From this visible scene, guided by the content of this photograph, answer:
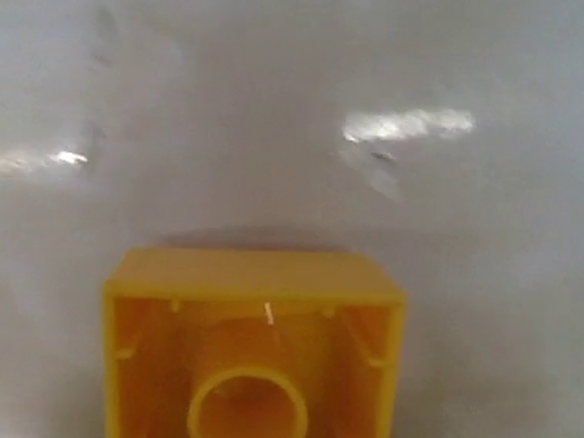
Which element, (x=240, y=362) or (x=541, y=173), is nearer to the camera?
(x=240, y=362)

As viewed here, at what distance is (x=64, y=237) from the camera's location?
0.083m

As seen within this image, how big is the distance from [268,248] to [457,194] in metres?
0.027

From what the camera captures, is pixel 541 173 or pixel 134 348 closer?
pixel 134 348

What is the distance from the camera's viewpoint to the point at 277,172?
3.34 inches

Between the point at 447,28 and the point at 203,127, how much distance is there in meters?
0.035

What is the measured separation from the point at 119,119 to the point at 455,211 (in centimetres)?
4.8

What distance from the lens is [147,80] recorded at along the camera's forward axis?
8.1 cm

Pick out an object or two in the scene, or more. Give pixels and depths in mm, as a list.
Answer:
- orange-yellow lego (253, 395): 79 mm

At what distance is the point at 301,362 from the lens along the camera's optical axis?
3.38 inches

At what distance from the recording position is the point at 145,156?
8.3cm

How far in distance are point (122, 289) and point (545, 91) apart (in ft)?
0.202

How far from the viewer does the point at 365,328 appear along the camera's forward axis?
0.075 metres

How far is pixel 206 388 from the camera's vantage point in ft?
0.220

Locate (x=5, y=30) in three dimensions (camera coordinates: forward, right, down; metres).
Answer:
(0.079, -0.038, -0.025)

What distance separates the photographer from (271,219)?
86 mm

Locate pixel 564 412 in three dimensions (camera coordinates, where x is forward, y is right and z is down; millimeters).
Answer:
(94, 40, 29)
